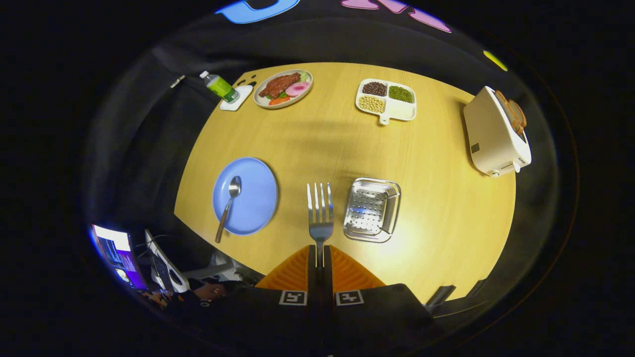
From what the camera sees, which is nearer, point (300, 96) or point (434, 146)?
point (434, 146)

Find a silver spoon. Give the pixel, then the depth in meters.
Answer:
[228,206], 0.386 meters

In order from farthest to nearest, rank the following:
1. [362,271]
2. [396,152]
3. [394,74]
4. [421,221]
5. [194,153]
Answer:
[194,153] → [394,74] → [396,152] → [421,221] → [362,271]

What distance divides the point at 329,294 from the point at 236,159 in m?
0.43

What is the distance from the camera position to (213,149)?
1.545 feet

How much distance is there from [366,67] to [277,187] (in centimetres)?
55.9

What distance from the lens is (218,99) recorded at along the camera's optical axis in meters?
0.75

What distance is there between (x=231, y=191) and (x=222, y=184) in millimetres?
42

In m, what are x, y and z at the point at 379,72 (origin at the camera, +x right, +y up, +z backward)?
(0.197, 0.441, -0.399)

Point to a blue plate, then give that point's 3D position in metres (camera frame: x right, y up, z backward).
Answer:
[255, 198], at (-0.165, -0.039, -0.383)

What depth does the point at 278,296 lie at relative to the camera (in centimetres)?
6.1

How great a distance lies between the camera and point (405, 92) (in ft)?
1.11

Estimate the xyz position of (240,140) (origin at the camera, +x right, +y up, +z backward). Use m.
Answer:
(-0.252, 0.159, -0.445)

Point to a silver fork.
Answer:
(319, 211)

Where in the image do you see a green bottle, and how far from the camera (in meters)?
[221,87], 0.400 meters

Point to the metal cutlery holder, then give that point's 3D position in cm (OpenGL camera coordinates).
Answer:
(372, 210), at (10.0, -5.7, -30.5)

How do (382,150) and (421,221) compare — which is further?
(382,150)

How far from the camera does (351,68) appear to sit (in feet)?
1.41

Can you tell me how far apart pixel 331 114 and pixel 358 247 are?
373 mm

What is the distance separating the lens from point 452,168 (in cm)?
28.3

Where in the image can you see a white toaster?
(497, 132)

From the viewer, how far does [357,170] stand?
34.3 centimetres

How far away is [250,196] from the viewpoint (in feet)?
1.28
